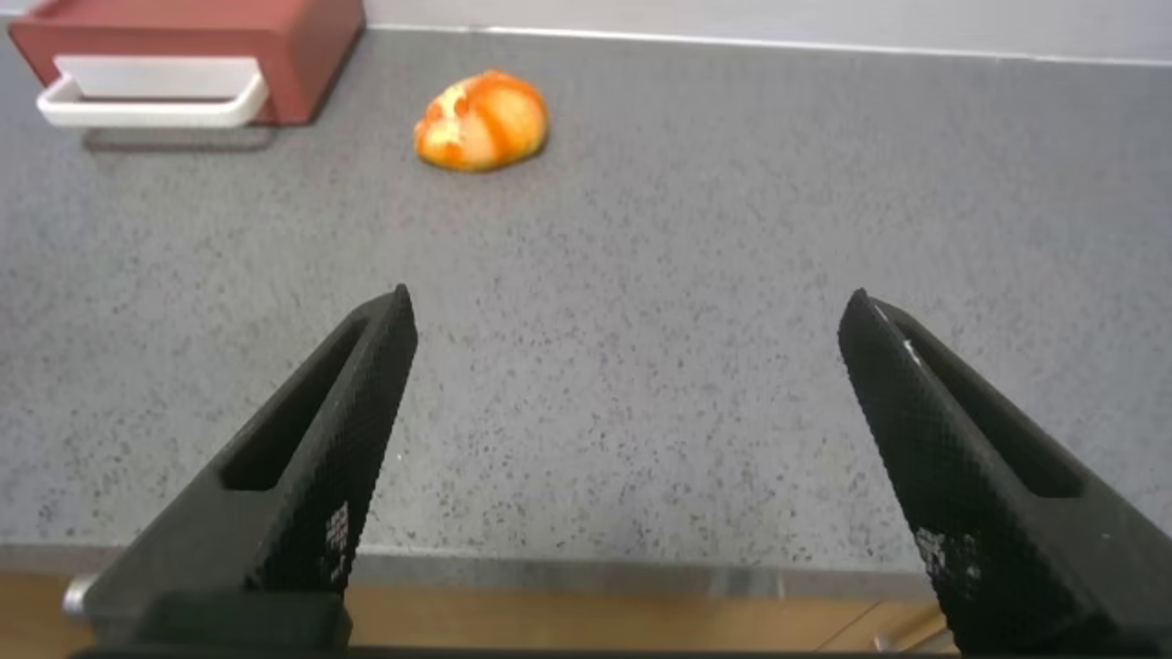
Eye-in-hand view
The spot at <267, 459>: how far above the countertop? around 18.9 cm
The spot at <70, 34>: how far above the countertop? around 7.5 cm
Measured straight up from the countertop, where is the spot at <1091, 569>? around 20.0 cm
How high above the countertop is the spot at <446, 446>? around 0.0 cm
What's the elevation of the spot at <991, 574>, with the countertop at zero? around 18.7 cm
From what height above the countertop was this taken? around 26.5 cm
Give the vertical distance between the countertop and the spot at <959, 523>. around 18.5 cm
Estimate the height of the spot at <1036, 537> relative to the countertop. around 19.8 cm
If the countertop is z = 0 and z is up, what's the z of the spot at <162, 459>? around 0.0 cm
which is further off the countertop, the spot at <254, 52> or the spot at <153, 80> the spot at <254, 52>
